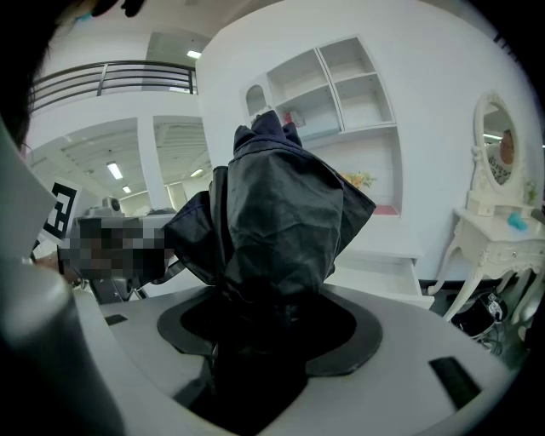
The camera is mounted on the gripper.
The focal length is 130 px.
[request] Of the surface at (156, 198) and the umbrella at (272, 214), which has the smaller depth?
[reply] The umbrella at (272, 214).
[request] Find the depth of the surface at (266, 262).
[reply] 70 mm.
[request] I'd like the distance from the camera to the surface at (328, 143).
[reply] 793 mm.
